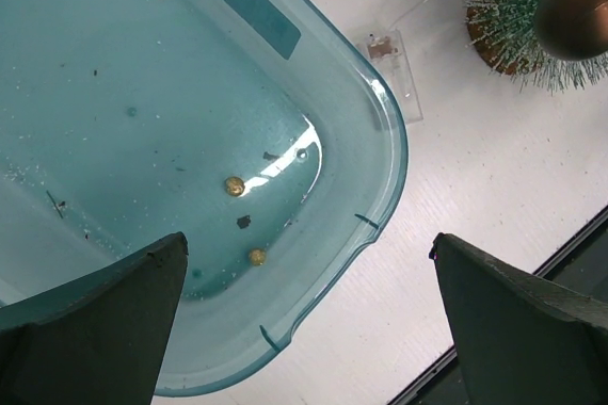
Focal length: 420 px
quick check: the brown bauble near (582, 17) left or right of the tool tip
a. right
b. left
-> a.
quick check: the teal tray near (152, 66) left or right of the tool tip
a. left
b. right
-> a.
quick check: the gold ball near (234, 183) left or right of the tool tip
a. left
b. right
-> a.
